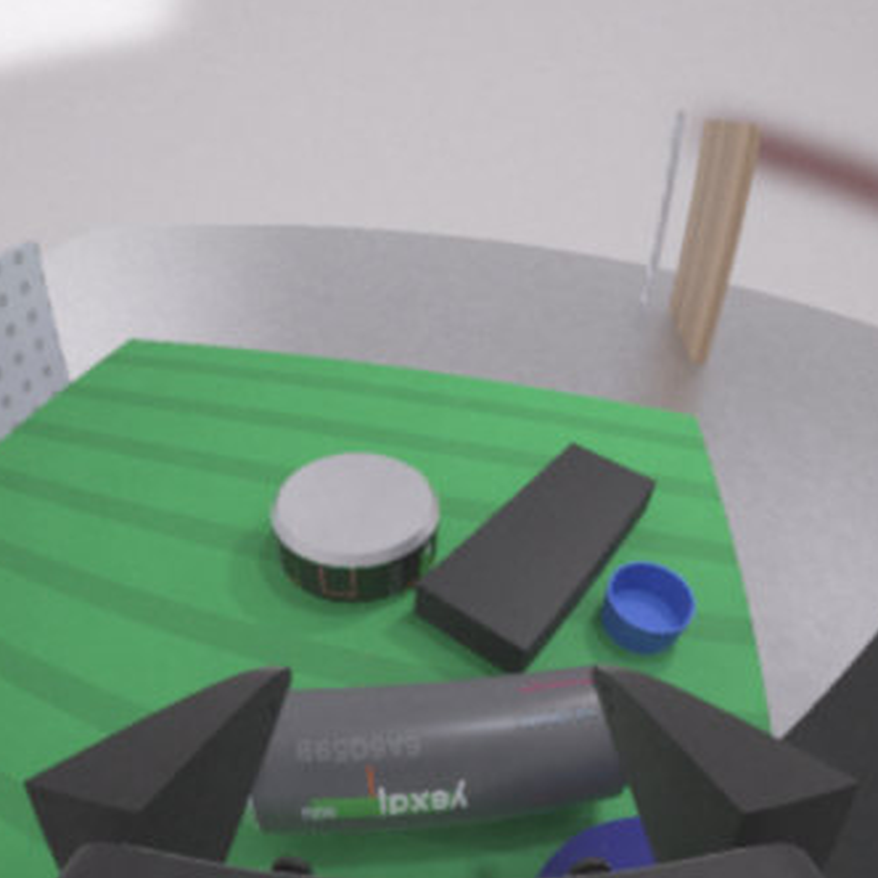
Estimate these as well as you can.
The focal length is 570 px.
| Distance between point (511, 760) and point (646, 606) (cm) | 14 |
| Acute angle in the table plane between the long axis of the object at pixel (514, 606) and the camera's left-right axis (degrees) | 52 |
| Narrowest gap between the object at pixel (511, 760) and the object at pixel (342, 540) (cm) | 6 |
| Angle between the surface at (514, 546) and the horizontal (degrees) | 0 |
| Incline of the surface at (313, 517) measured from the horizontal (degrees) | 0 |
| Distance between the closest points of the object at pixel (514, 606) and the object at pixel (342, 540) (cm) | 1 |
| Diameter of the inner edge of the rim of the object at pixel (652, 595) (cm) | 4 |
